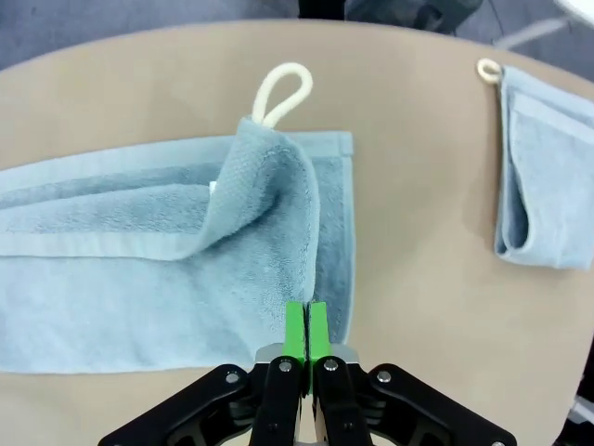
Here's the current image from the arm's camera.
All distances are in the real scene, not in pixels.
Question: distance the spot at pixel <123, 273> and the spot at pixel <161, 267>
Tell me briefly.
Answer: It comes to 3.1 cm.

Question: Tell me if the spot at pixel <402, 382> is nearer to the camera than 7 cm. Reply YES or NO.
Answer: NO

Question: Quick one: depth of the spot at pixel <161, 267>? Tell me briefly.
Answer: It's roughly 22.4 cm from the lens.

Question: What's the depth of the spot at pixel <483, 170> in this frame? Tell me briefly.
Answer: 26.1 cm from the camera.

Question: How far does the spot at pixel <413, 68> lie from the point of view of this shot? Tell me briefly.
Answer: 23.8 cm or so.

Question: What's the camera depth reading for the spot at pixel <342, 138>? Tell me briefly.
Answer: Estimated at 23.5 cm.

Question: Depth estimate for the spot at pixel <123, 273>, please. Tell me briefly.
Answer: Roughly 22.1 cm.

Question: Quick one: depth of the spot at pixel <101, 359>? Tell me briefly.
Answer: Around 22.6 cm.

